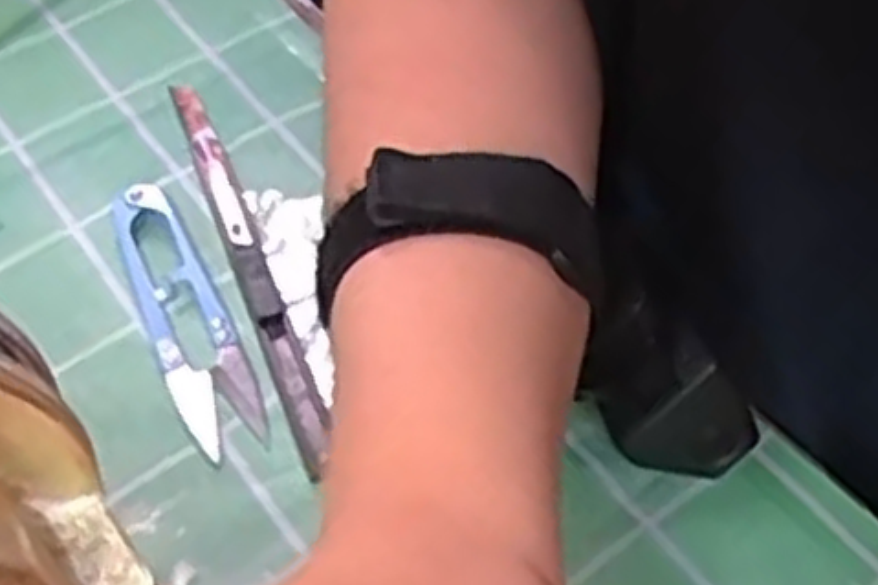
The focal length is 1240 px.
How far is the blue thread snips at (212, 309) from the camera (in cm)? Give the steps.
Opposite edges: (116, 201), (222, 462)
True size across the line of sight ≈ 8.5 cm
Size in pixels = √((222 − 116)² + (462 − 201)²) = 282 px
Distance = focal length × true size ÷ size in pixels = 1240 × 8.5 ÷ 282 = 37.4 cm
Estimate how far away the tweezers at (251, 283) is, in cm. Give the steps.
Opposite edges: (187, 86), (323, 463)
True size across the line of sight ≈ 12.7 cm
Size in pixels = √((323 − 187)² + (463 − 86)²) = 401 px
Distance = focal length × true size ÷ size in pixels = 1240 × 12.7 ÷ 401 = 39.3 cm
